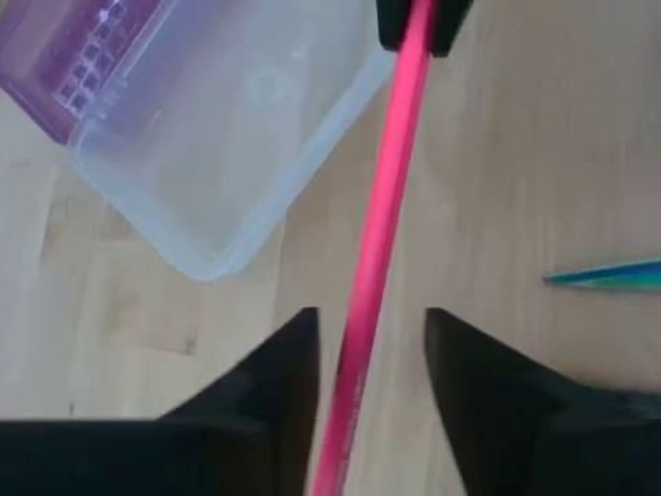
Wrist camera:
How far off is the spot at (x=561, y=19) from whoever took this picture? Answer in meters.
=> 0.221
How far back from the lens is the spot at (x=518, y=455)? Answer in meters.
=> 0.063
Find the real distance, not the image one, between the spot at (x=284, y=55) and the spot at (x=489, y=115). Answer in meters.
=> 0.127
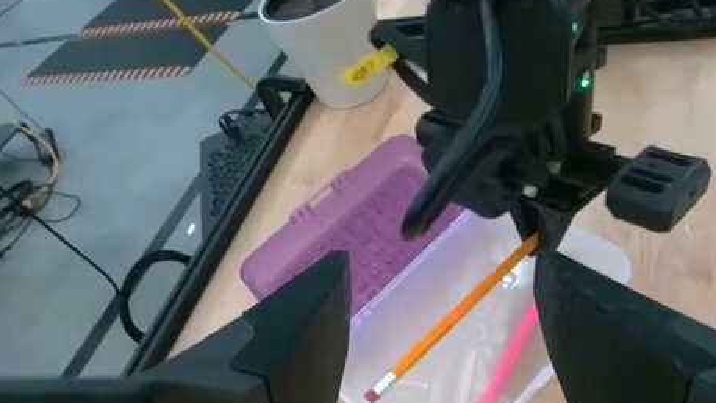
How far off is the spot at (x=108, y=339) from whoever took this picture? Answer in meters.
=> 1.767
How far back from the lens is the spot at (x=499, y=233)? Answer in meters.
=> 0.431
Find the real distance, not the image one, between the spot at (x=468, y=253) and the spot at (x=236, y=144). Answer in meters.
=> 0.839
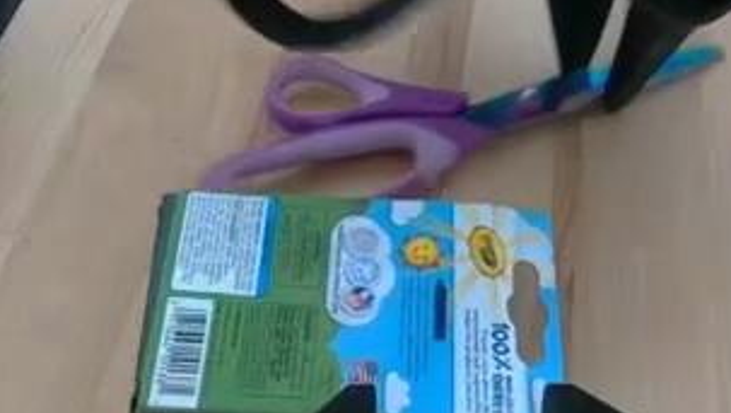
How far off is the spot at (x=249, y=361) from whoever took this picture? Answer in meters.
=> 0.208
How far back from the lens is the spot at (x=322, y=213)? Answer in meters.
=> 0.236
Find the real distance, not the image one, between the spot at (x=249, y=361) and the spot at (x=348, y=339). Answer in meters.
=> 0.027
